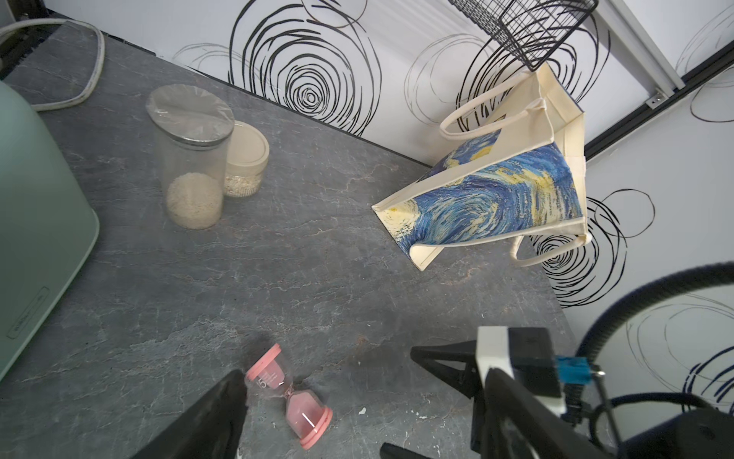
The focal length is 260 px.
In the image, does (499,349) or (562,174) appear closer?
(499,349)

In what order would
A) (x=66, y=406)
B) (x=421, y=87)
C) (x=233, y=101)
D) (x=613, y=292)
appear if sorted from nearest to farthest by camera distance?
(x=66, y=406) < (x=233, y=101) < (x=421, y=87) < (x=613, y=292)

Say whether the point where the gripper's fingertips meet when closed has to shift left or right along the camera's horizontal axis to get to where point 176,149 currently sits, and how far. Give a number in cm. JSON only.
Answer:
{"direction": "left", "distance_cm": 17.5}

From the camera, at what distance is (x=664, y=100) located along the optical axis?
2.011 feet

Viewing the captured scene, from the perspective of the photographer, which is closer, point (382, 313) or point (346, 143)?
point (382, 313)

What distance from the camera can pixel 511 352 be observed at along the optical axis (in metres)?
0.17

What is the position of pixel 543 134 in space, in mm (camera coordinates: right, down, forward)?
(224, -114, 321)

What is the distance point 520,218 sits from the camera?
0.38m

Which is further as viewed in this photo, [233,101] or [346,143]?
[346,143]

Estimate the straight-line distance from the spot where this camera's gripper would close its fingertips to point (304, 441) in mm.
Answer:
237

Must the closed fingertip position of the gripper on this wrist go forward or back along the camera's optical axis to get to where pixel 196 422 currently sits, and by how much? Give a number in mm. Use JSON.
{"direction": "back", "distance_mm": 27}

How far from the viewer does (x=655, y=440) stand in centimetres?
15.5

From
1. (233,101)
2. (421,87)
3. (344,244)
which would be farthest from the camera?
(421,87)

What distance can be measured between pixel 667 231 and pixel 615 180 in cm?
16.5

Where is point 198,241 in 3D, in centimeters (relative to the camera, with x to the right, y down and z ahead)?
(-21.8, 1.1, 33.7)

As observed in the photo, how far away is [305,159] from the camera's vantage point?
1.637 ft

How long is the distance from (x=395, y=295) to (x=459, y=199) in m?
0.19

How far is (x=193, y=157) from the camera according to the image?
246mm

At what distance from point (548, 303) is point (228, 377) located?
2.658 ft

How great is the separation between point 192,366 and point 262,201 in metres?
0.23

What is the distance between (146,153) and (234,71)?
0.26 meters

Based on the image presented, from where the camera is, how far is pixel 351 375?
350 mm

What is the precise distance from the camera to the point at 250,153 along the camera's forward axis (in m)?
0.35

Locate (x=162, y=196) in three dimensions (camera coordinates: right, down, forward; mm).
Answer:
(-269, -44, 341)

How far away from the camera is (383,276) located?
0.46 meters

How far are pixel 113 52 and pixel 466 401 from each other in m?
0.77

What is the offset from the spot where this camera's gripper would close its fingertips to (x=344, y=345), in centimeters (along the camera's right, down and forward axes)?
(-2.9, 10.0, 26.9)
